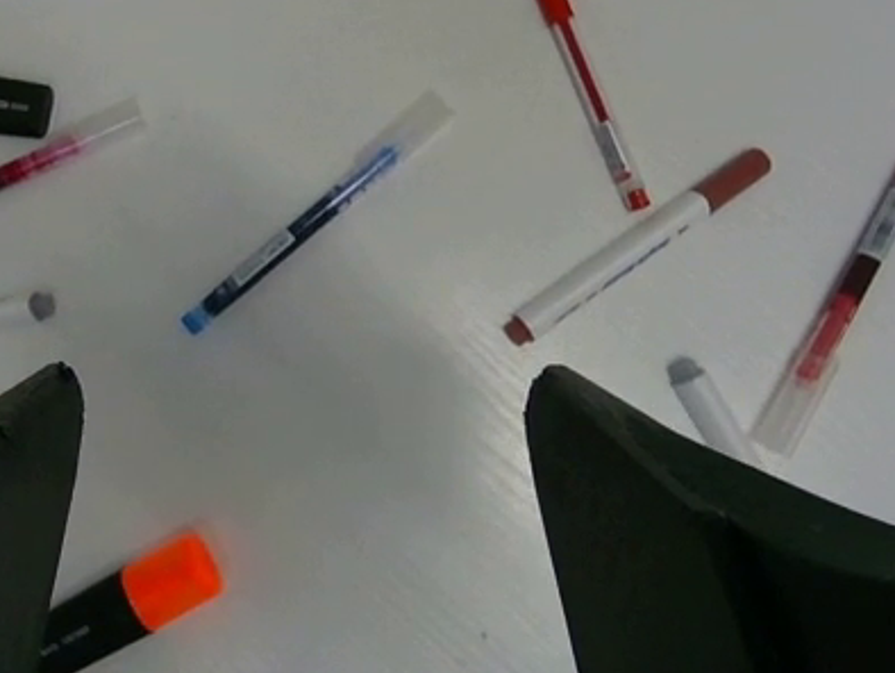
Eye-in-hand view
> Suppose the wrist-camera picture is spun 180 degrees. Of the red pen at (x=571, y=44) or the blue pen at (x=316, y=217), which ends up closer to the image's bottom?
The red pen
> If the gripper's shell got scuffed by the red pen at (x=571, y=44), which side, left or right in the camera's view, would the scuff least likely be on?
Left
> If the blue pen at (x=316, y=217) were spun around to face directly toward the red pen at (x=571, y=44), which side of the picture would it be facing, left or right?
Right
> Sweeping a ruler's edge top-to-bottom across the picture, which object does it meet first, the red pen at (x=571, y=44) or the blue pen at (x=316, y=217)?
The red pen
